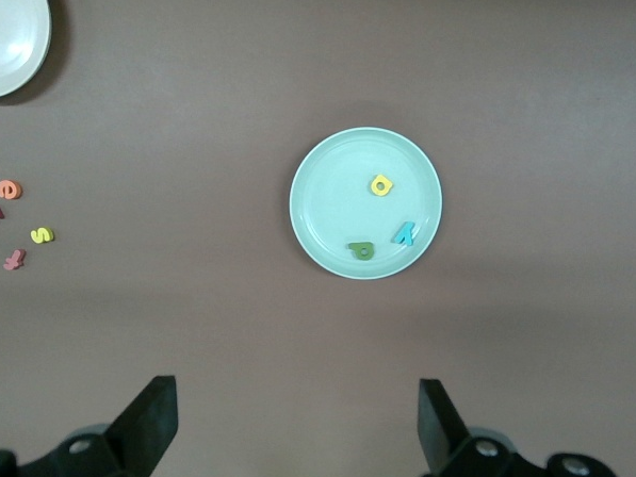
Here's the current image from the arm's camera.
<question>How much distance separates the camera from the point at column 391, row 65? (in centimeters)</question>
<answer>52.7 centimeters</answer>
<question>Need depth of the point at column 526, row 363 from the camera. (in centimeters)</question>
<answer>59.5 centimeters</answer>
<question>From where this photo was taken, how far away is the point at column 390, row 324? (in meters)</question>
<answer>0.590 meters</answer>
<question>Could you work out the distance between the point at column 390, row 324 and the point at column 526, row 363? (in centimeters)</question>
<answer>21.2 centimeters</answer>
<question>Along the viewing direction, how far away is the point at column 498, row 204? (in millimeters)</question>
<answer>556 millimeters</answer>
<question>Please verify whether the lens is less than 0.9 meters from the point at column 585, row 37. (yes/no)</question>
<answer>Yes</answer>
